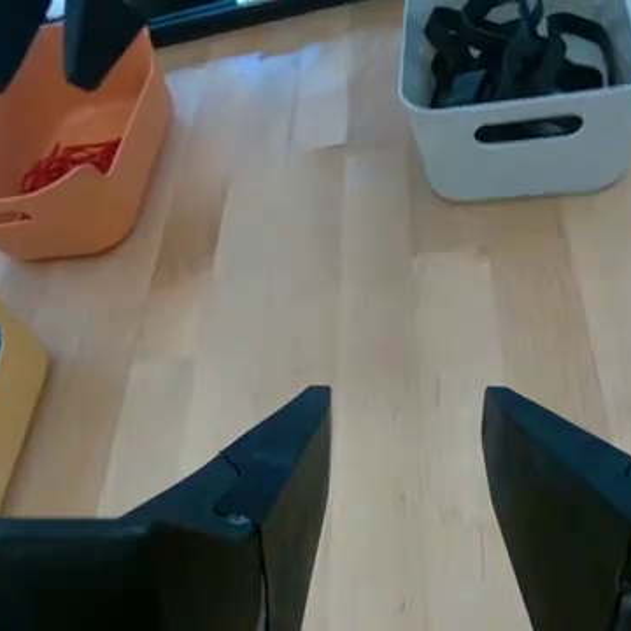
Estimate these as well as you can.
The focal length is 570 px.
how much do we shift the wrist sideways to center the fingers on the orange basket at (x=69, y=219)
left by 207 millimeters
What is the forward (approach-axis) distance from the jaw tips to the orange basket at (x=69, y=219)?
295 millimeters
